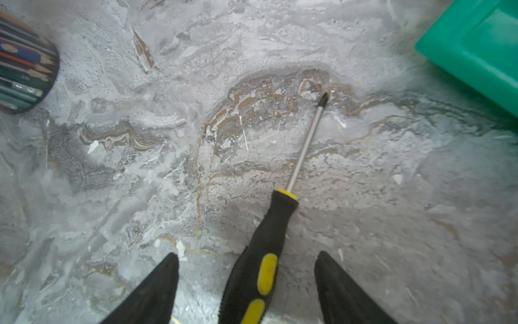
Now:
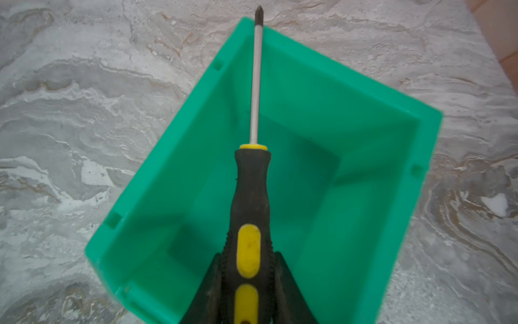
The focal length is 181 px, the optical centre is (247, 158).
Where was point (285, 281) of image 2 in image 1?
on the gripper
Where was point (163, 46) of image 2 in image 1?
out of view
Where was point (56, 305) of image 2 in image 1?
[293, 85]
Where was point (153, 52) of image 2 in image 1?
out of view
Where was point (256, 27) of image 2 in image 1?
moved
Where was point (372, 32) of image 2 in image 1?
out of view
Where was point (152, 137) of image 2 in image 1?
out of view
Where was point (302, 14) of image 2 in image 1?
out of view
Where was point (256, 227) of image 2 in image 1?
moved
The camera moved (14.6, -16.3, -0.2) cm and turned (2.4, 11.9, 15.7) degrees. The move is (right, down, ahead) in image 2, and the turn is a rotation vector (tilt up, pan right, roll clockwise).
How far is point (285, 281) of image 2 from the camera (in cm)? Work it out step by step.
In image 1: it moves with the camera, so can't triangulate
Depth ≈ 6.9 cm
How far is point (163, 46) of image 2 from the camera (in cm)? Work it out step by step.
In image 1: out of view, so can't triangulate
Depth ≈ 19.7 cm
